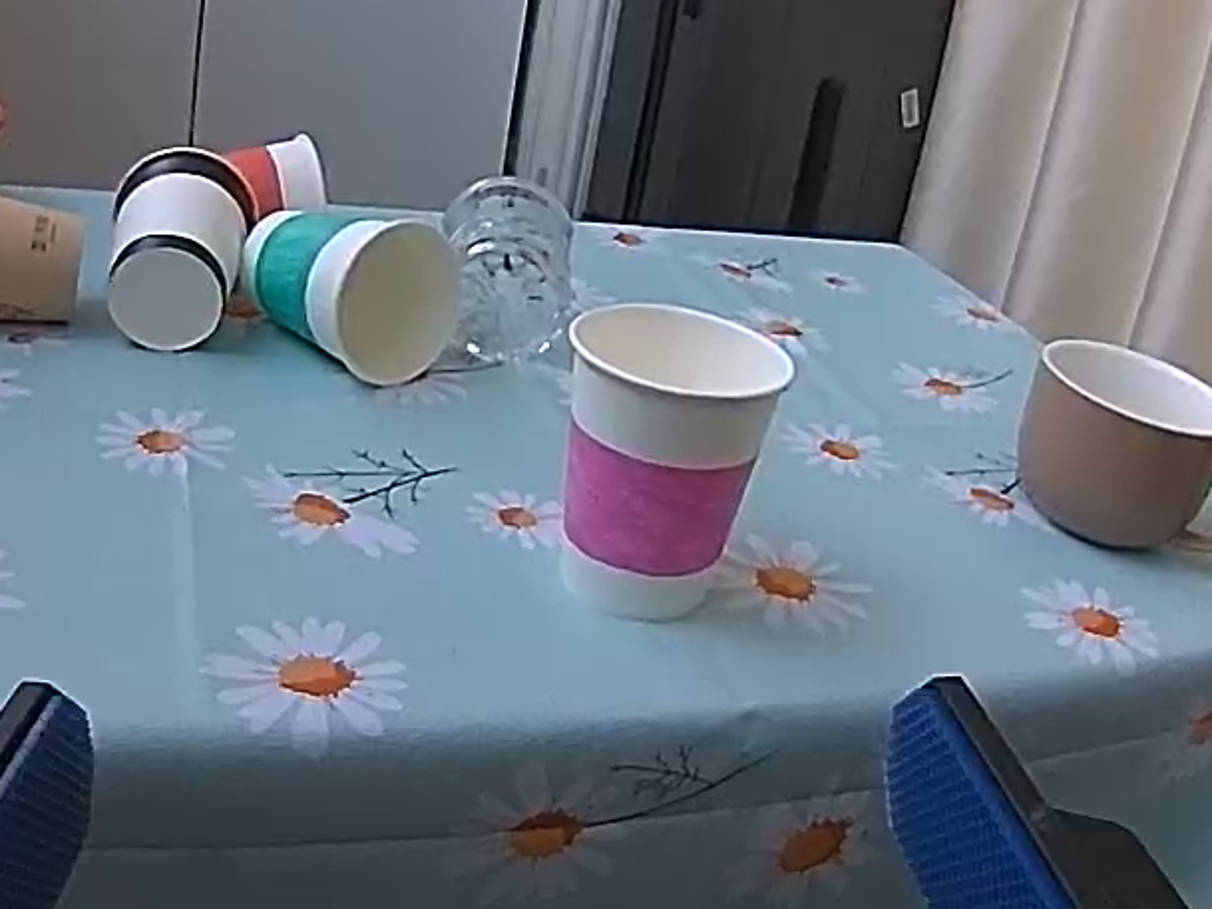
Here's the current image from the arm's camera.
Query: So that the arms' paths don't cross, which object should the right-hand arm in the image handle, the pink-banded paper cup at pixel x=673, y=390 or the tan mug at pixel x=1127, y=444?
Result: the tan mug
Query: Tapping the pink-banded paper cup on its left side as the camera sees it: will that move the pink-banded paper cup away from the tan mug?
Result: no
